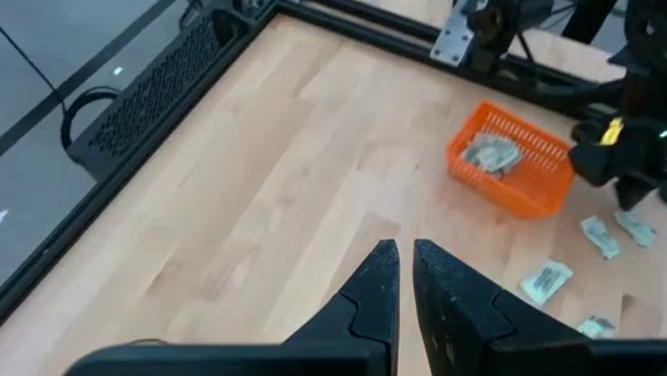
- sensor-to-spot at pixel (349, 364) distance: 4 centimeters.
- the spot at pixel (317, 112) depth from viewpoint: 62 centimeters.
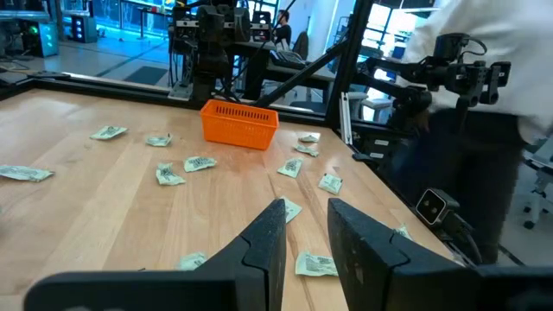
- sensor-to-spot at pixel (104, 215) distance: 32 centimeters.
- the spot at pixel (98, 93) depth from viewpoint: 66 centimeters.
